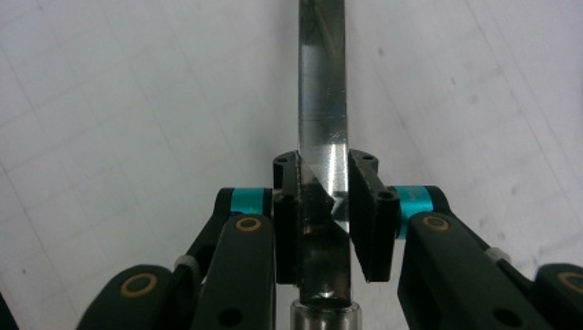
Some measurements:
Input: Find the distance between the surface at (315, 303) and the camera. (in centimeters) A rough figure will do.
Output: 8 cm
Input: which one closer to camera, the surface at (447, 272) or the surface at (25, 194)?
Output: The surface at (447, 272)
Input: Under 5.5 cm from the camera, the surface at (230, 308)? Write 1 for yes and 0 for no.
Output: 1
Input: From this vantage point, how far off is the surface at (234, 169) (centimeters)? A rough figure will do.
Output: 13 cm
Input: If you stretched a string from the surface at (447, 272) straight to the surface at (315, 303), how long would it be (centimeters)? A rough figure will do.
Output: 4 cm
Input: Tell me how far into the scene the surface at (62, 95) sits, measured from the camera. (in centimeters) A rough figure will do.
Output: 13 cm
Input: I want to know how far the surface at (73, 127) is from the surface at (230, 308). (in centimeters) A rough figure will do.
Output: 13 cm
